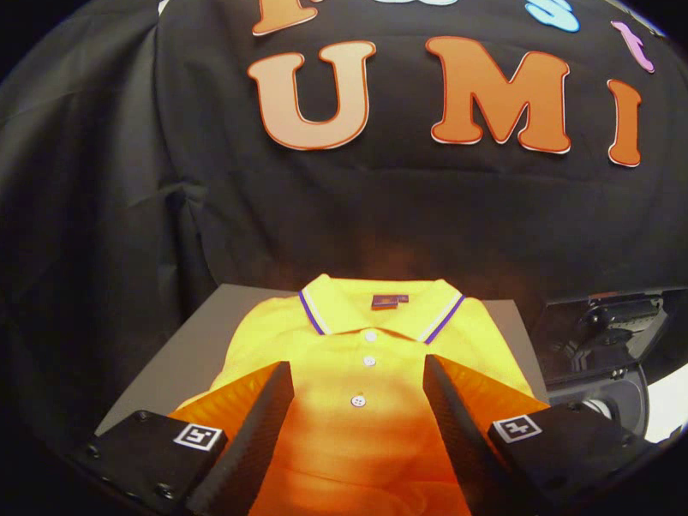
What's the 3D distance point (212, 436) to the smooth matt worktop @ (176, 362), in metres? 0.232
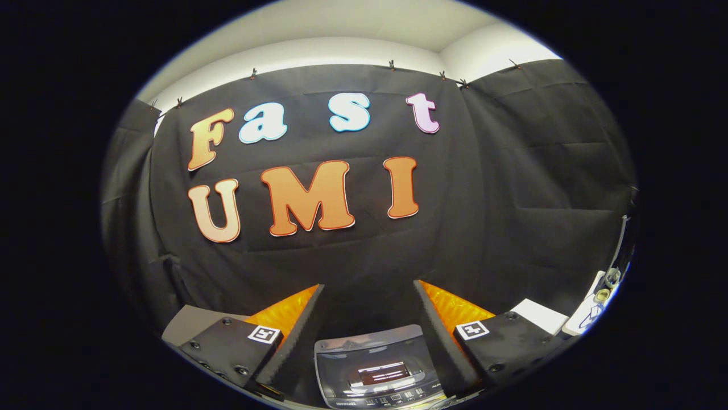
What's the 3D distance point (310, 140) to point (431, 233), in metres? 0.786
